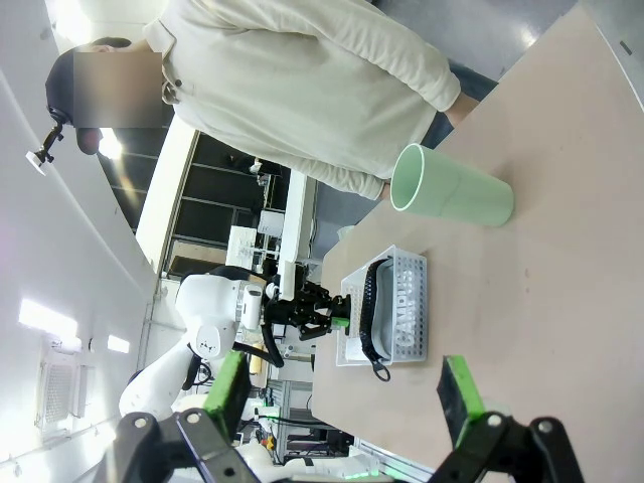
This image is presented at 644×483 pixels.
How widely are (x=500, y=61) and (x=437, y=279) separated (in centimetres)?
156.2

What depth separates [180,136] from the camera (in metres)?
5.160

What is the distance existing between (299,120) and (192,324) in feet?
1.560

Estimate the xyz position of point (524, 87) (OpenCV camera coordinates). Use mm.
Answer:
(295, -236, 438)

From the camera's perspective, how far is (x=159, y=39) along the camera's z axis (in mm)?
618

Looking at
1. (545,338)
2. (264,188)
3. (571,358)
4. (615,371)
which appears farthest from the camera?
(264,188)

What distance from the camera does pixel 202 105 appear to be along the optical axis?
0.725 m

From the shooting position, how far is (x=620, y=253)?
0.278 metres

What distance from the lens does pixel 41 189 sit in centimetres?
219.2

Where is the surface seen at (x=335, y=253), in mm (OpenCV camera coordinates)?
(44, 15, 1240)

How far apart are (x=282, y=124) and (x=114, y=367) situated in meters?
4.020

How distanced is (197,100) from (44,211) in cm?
246.2

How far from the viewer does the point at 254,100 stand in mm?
693

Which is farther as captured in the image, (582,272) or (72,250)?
(72,250)

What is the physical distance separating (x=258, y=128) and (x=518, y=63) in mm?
540

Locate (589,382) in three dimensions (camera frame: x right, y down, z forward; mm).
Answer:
(274, 138, 285)

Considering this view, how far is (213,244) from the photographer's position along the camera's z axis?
239.31 inches

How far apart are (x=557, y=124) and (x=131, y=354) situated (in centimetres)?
504.1

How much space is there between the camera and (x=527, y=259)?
1.353 feet

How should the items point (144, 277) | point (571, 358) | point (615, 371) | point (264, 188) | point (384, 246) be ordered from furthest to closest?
point (264, 188)
point (144, 277)
point (384, 246)
point (571, 358)
point (615, 371)

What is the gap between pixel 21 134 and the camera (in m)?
1.830

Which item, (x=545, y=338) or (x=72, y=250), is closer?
(x=545, y=338)

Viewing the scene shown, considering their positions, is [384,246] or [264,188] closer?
[384,246]
